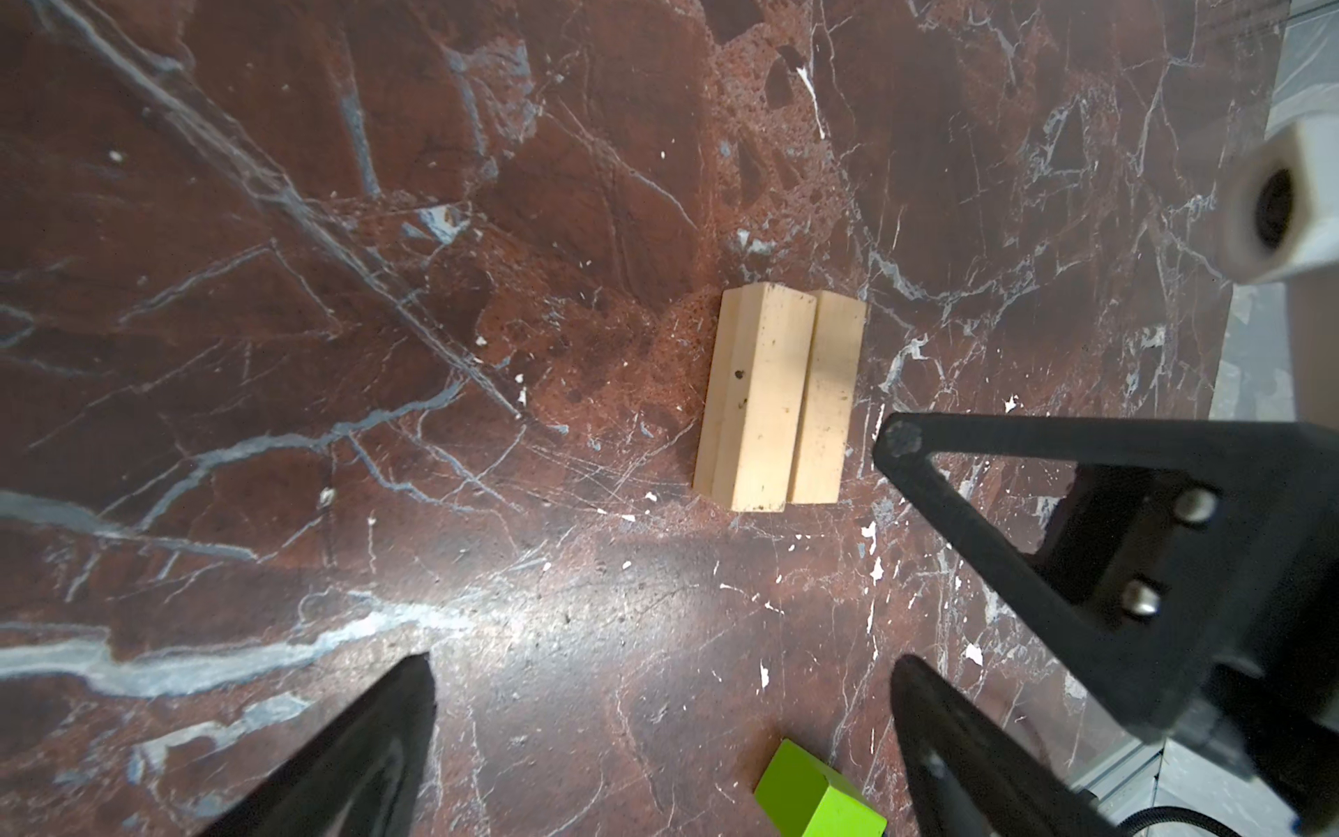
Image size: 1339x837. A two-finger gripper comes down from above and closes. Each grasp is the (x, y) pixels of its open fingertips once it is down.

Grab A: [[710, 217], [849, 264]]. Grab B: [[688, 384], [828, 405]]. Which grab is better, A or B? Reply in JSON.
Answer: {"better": "B", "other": "misses"}

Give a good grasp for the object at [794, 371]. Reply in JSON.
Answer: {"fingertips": [[723, 512], [745, 272]]}

